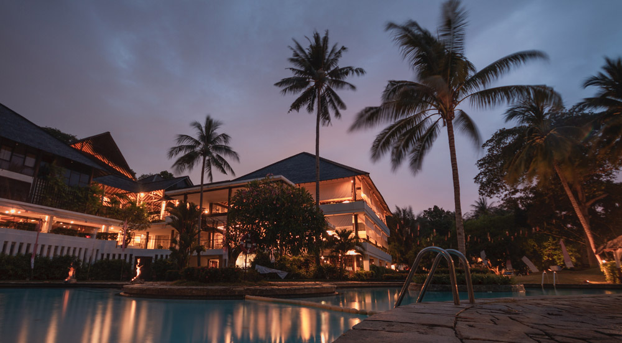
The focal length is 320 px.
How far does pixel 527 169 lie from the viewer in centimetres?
2420

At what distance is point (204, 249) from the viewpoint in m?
21.1

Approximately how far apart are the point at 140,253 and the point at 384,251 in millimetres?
28394

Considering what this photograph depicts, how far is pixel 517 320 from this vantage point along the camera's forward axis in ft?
9.17

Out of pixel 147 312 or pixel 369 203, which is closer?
pixel 147 312

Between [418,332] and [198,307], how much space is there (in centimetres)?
751

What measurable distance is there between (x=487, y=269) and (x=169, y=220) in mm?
25724

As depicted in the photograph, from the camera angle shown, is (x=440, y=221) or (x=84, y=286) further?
(x=440, y=221)

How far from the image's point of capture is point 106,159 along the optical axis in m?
29.8

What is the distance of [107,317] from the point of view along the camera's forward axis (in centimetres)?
641

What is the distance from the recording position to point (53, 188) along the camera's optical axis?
22109 mm

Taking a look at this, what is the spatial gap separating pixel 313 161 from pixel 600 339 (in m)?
35.1

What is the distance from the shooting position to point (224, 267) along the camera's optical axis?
40.5 ft

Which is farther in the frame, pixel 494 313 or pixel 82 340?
pixel 82 340

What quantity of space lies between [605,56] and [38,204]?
123 feet

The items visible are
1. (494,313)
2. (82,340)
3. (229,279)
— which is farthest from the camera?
(229,279)

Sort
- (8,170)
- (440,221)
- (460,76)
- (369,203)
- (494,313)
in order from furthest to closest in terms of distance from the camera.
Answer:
(440,221)
(369,203)
(8,170)
(460,76)
(494,313)

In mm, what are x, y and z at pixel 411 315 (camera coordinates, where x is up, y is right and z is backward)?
(-1265, 881, -2793)

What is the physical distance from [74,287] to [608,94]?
106 feet

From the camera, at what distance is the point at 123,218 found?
89.8ft

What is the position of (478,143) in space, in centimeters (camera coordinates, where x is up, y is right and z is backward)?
(136, 814, -1547)

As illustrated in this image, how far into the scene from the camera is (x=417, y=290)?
45.4 feet

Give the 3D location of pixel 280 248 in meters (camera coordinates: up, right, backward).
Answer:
(-3.94, -1.58, -16.39)
